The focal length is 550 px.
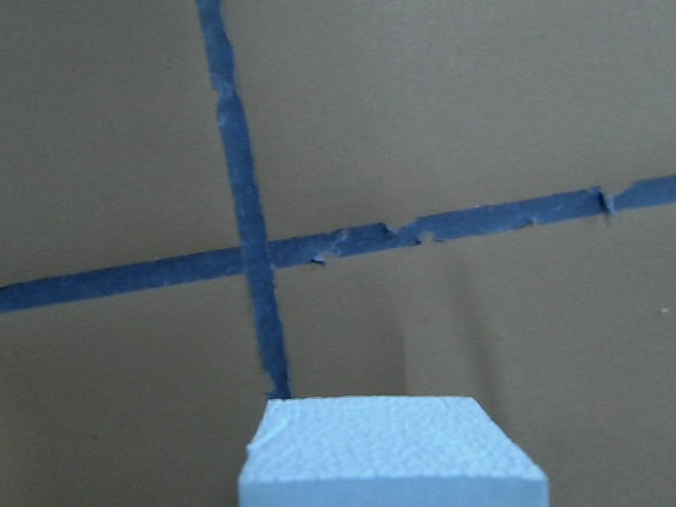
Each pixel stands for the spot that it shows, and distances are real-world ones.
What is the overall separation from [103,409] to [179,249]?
0.062 meters

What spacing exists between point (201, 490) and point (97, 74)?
0.500 feet

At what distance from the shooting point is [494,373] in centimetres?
19.7

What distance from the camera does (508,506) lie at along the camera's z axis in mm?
134

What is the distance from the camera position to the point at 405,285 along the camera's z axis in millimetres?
197

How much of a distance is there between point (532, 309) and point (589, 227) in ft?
0.118

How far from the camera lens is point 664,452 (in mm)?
198

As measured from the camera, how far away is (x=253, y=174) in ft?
0.647

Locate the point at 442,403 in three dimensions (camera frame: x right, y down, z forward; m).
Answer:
(0.031, 0.045, 0.166)

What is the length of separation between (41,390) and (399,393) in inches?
4.97

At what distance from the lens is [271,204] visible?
197mm

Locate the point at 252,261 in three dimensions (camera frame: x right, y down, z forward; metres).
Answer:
(-0.030, 0.003, 0.197)

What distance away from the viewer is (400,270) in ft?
0.648

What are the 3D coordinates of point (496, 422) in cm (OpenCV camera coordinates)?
(5.6, 5.9, 19.7)

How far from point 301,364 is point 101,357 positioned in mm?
71

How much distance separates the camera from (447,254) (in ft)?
0.650

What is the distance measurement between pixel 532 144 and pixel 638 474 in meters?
0.122

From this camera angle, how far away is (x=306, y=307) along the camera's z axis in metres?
0.196
